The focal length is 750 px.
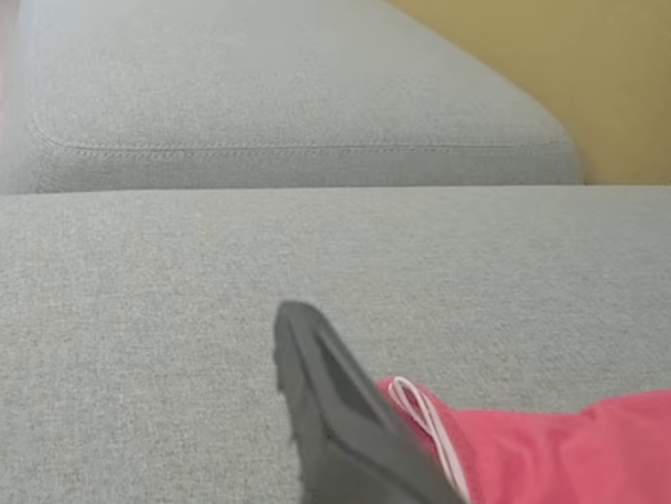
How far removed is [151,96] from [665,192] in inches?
16.54

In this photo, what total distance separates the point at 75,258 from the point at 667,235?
1.177 feet

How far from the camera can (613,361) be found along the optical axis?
383 millimetres

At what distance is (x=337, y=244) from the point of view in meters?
0.446

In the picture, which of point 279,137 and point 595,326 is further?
point 279,137

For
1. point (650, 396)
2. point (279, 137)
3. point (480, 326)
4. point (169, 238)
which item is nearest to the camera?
point (650, 396)

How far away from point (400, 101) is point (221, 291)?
43.8cm

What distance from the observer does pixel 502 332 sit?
0.387 meters

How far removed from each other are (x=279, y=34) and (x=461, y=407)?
0.626 m

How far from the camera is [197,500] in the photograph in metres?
0.267

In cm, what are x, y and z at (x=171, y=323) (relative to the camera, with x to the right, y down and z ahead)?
(-7.7, 3.4, 35.0)

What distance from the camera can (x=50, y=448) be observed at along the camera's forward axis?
27.2 cm

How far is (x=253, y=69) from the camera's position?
766 millimetres

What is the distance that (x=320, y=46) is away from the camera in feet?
2.776

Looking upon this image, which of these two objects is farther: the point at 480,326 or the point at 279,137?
the point at 279,137

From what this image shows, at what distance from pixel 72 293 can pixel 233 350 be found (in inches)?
3.59

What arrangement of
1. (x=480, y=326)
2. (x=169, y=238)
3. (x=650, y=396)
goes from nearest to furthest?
(x=650, y=396) → (x=480, y=326) → (x=169, y=238)

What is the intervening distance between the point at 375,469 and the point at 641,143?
79.1 centimetres

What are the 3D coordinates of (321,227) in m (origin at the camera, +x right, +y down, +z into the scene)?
(-0.010, -0.015, 0.469)

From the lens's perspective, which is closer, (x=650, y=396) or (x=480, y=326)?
(x=650, y=396)

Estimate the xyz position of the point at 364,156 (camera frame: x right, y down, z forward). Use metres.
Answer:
(0.023, -0.087, 0.711)

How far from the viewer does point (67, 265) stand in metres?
0.382

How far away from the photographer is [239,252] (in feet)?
1.389
